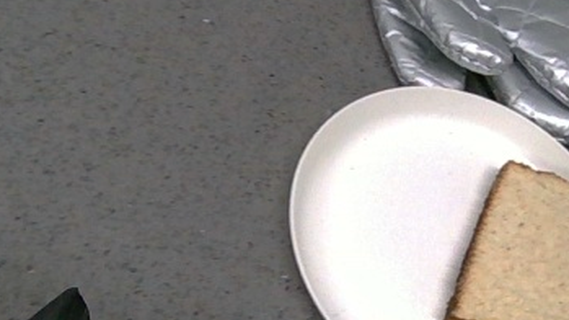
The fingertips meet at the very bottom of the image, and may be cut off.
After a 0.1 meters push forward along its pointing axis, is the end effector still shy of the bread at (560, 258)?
Yes.
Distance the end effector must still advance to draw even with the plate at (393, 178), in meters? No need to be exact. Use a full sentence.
In the gripper's forward direction, the gap from the tips to the plate at (393, 178) measures 0.25 meters.
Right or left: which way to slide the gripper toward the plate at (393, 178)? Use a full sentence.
With respect to the fingers, the plate at (393, 178) is located on the right.
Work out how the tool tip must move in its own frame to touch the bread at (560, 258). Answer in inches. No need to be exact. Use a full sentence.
Go 5 inches to the right, 5 inches down and 8 inches forward.
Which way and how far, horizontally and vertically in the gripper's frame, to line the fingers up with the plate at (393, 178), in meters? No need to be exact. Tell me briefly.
It's 0.05 meters to the right and 0.12 meters down.
